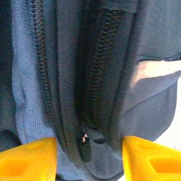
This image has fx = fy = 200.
Prompt: What's the depth of the small dark slider at (84, 145) in this frame? In inches, please. Return JSON.
Response: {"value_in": 3.6}

